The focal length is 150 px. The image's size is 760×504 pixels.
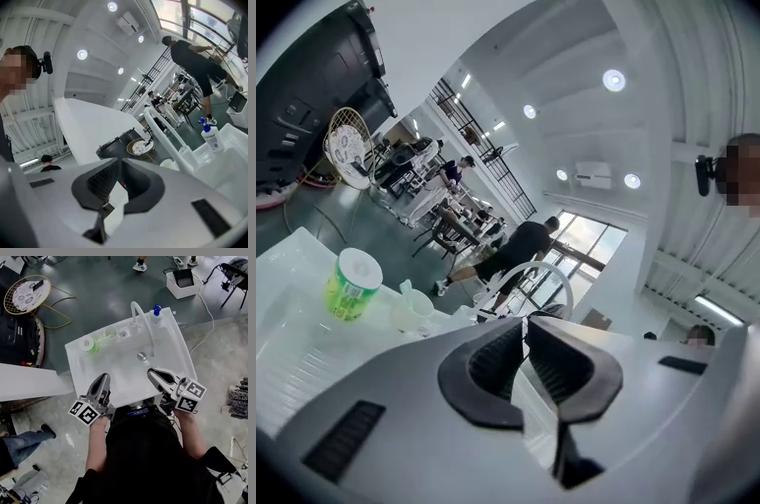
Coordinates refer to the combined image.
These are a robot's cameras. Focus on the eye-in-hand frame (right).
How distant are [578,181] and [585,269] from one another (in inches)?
151.74

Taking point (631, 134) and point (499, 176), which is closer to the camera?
point (631, 134)

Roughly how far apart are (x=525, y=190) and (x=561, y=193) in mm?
1804

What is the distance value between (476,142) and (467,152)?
31.43 inches

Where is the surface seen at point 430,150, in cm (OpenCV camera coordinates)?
(-152.3, -191.5, 236.9)

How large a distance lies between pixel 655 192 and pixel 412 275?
2.75m

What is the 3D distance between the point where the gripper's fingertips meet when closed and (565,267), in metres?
5.69

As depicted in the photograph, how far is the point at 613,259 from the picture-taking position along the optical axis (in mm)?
4049

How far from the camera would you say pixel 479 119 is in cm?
537.6

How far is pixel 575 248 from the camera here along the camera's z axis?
5472 millimetres

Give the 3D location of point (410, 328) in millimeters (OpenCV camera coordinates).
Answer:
(-229, 177, 301)

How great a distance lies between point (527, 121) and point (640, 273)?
6.75m

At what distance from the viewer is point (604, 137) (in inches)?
133.81

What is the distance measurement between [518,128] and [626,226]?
6107 millimetres

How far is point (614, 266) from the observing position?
12.813 feet

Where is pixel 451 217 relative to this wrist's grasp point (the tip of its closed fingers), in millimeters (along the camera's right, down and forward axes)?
(-686, -441, 1569)

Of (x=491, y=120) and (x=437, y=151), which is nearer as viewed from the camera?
(x=437, y=151)

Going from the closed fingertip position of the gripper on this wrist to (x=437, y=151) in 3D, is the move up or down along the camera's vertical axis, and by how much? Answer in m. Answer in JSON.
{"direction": "up", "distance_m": 2.044}

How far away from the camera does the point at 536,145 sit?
5705 mm

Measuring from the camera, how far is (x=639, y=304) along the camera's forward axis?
3.02m

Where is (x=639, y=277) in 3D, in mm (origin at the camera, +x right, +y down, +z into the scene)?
(2929, 598, 2570)

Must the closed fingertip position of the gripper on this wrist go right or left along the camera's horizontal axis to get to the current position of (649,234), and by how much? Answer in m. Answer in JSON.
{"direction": "right", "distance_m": 2.013}

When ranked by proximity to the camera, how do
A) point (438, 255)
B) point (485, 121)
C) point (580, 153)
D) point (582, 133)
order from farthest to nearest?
point (485, 121) > point (580, 153) > point (582, 133) > point (438, 255)

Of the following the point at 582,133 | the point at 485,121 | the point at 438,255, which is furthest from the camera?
the point at 485,121

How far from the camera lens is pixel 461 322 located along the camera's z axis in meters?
0.37

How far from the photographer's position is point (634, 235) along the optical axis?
3915 millimetres
